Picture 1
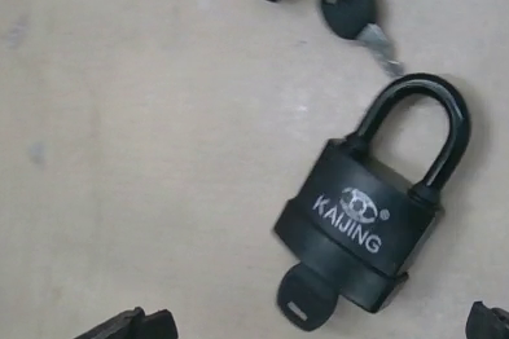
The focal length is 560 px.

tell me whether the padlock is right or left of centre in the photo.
right
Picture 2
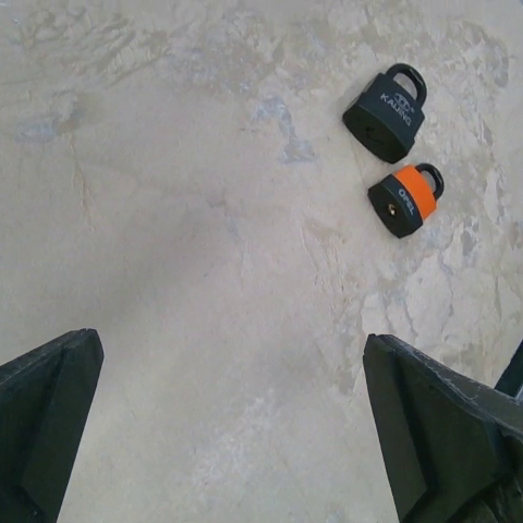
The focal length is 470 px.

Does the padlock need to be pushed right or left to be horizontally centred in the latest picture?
left
